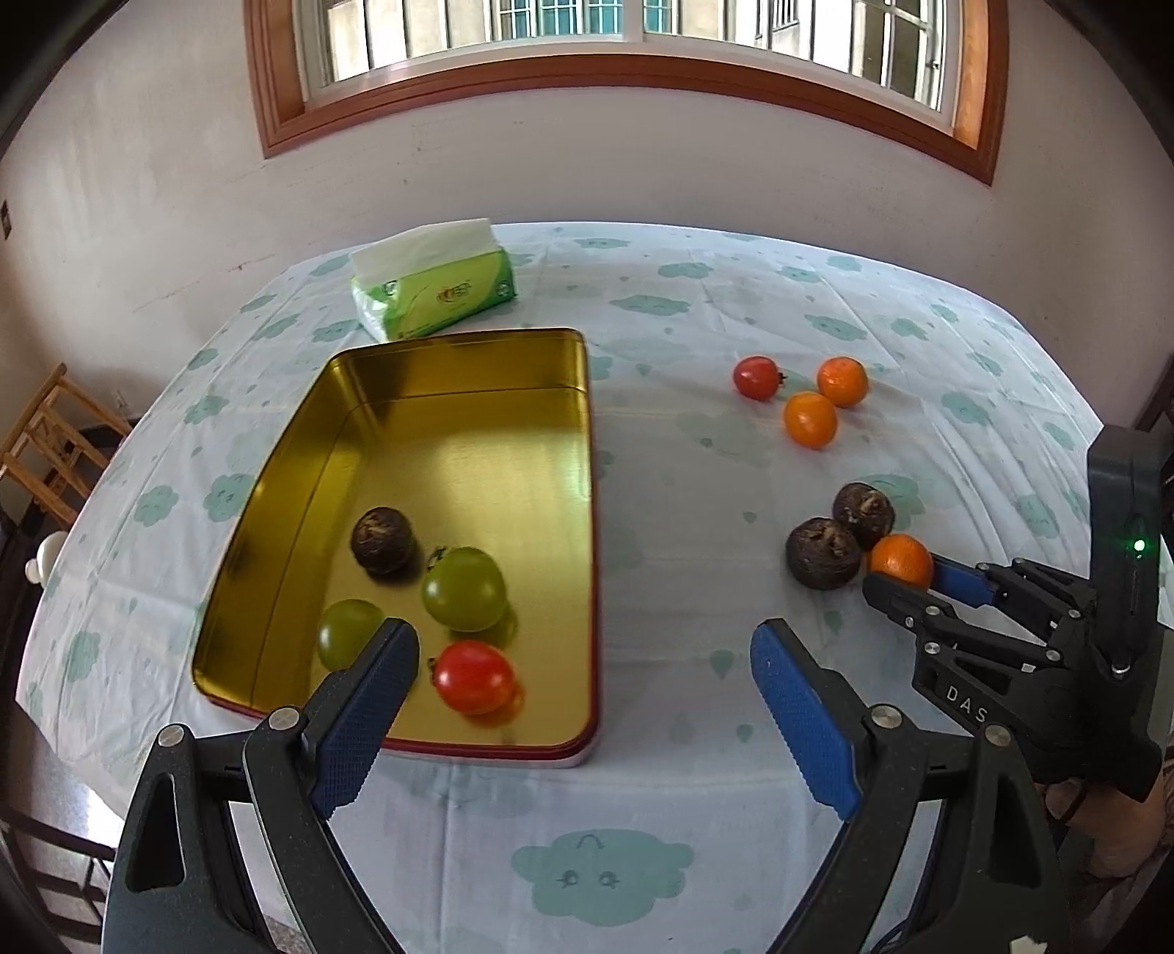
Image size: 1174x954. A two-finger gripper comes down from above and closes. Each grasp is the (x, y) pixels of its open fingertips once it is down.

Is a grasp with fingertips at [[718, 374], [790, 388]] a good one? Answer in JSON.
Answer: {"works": true}

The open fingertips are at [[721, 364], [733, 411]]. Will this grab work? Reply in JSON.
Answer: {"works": false, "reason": "slips"}

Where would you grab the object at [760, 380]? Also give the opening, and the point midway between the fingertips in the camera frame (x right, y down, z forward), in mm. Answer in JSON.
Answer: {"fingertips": [[719, 378], [790, 396]], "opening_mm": 53, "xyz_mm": [121, -79, 297]}

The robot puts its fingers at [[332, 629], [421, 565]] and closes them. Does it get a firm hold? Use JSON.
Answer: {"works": false, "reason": "slips"}

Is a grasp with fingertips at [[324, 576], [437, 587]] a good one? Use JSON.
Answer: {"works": false, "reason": "slips"}

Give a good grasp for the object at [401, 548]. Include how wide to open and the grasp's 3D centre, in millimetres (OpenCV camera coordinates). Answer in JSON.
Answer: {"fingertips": [[344, 578], [430, 519]], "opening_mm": 57, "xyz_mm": [-103, 26, 220]}

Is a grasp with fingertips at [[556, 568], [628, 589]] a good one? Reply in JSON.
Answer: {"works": true}

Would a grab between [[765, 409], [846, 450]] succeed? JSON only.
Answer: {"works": true}

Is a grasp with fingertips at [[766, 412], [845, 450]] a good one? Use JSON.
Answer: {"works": true}

